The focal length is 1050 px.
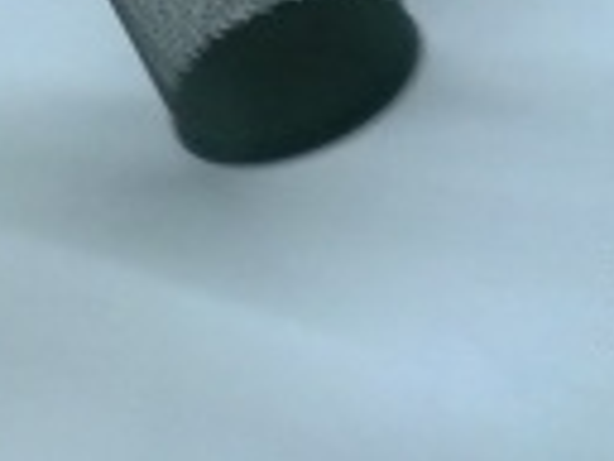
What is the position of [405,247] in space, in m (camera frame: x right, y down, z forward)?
(0.024, 0.004, 0.266)

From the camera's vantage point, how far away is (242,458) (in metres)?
0.237

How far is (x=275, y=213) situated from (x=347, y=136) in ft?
0.108

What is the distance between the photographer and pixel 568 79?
0.290 metres

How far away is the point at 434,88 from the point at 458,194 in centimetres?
4.7

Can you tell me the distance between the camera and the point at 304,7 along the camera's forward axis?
28.1 cm

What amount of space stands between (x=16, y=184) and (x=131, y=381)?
0.385ft

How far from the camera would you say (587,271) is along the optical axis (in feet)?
0.789

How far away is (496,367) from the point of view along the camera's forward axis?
0.757ft

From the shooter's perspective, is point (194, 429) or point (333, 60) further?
point (333, 60)

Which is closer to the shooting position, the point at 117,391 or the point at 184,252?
the point at 117,391

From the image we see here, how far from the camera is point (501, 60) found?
307 mm

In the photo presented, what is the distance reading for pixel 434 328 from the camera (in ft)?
0.800

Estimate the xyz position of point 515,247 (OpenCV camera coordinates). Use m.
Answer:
(0.048, 0.003, 0.253)

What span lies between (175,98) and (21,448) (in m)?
0.111

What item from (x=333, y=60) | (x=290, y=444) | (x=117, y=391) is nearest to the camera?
(x=290, y=444)

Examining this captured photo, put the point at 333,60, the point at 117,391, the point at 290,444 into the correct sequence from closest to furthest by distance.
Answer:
the point at 290,444, the point at 117,391, the point at 333,60

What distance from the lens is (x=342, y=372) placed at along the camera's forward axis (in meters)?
0.245

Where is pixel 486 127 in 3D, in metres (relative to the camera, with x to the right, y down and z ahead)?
(0.048, -0.028, 0.288)

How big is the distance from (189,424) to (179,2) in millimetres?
111

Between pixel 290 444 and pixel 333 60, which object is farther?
pixel 333 60

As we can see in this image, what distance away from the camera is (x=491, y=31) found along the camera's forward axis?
0.319 meters

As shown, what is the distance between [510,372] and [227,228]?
99 mm
